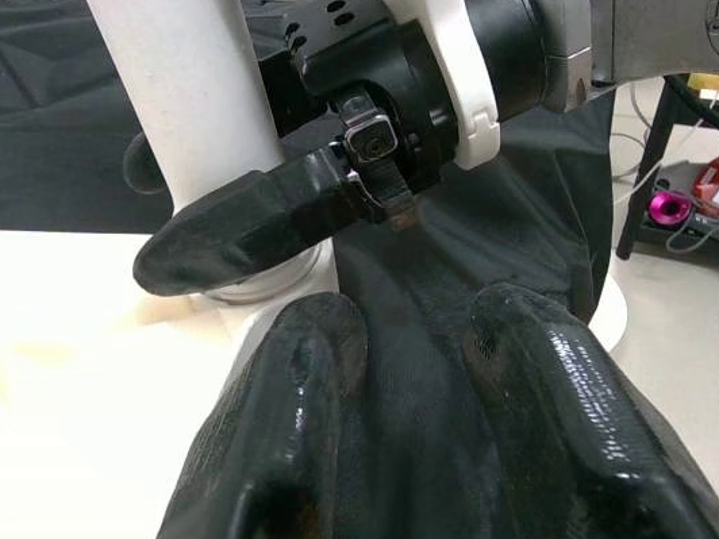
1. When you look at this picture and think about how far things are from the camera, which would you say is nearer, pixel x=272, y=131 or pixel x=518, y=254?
pixel x=272, y=131
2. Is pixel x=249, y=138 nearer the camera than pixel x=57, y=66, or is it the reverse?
pixel x=249, y=138
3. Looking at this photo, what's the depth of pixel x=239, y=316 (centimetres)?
17.5
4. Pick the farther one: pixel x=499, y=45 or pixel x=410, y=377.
pixel x=410, y=377
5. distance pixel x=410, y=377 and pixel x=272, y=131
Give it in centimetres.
9.1
